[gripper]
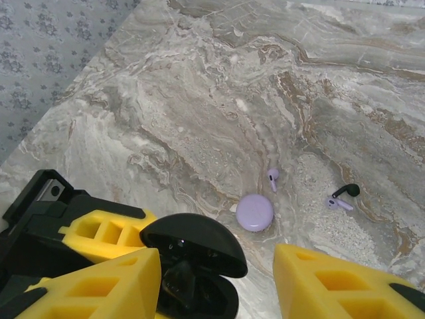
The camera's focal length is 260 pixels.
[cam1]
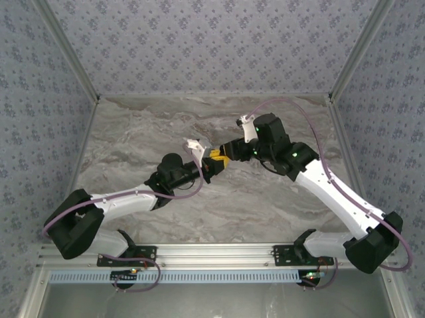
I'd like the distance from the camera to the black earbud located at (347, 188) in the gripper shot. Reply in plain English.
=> I'd say 0.327 metres.
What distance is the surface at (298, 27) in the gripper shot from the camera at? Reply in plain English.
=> Looks like 0.474 metres.
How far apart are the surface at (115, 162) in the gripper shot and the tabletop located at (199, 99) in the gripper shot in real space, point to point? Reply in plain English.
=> Approximately 0.192 metres.
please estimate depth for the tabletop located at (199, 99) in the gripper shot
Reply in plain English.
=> It's about 0.475 metres away.
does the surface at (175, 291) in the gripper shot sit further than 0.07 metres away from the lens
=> Yes.
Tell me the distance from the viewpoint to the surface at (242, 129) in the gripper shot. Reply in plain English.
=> It's about 0.420 metres away.
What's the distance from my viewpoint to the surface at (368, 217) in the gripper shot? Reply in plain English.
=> Roughly 0.312 metres from the viewpoint.
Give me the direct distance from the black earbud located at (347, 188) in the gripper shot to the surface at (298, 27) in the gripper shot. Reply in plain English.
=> It's about 0.316 metres.
